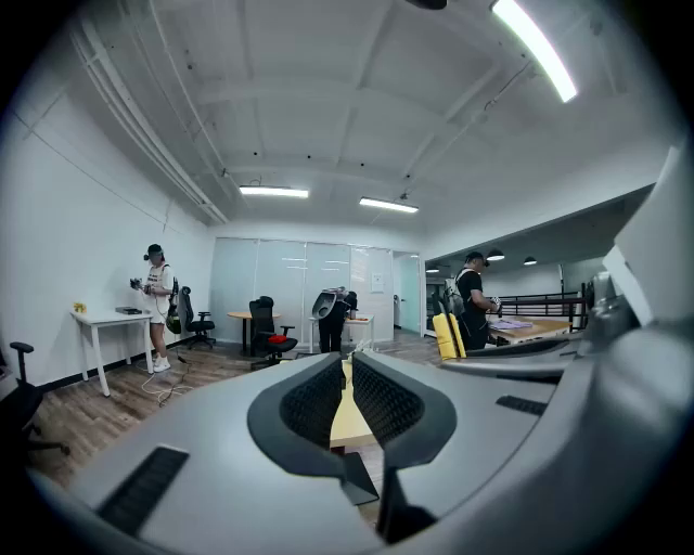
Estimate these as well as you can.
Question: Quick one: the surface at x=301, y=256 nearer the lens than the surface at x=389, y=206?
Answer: No.

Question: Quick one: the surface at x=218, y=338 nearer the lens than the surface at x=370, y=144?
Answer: No.

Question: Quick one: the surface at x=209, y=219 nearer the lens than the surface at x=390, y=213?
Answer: Yes.

